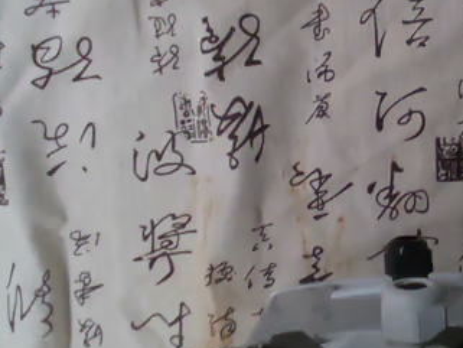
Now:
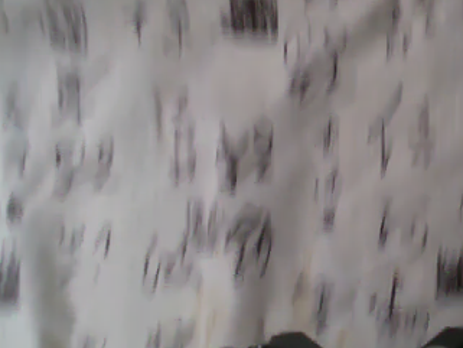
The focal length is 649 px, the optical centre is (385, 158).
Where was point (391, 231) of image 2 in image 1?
[387, 118]
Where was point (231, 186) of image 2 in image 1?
[219, 76]
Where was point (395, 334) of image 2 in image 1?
[395, 217]
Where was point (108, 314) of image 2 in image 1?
[100, 211]
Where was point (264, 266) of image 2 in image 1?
[258, 156]
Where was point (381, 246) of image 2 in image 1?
[378, 133]
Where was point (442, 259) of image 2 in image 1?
[440, 143]
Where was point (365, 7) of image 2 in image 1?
out of view
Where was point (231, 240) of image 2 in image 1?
[222, 132]
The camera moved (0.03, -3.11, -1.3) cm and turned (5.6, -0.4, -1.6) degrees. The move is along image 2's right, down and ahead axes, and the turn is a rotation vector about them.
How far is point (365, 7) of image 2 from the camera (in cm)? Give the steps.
Same point in image 1: out of view, so can't triangulate
Depth by eye ≈ 41.3 cm
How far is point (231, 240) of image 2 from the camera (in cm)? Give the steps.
Same point in image 1: (222, 132)
Lens distortion: small
Without the rotation = (222, 132) rotated by (-5.6, 0.4, 1.6) degrees = (227, 191)
Disparity in y = 191 − 240 = -49 px
Pixels from centre = 191 − 158 = 33 px
Depth = (focal length × move down − pixels from centre × move ahead) / disparity = (649 × (-3.11) − 33 × (-1.3)) / (-49) = (-2018.39 − (-42.9)) / (-49) = -1975.49 / (-49) = 40.3 cm
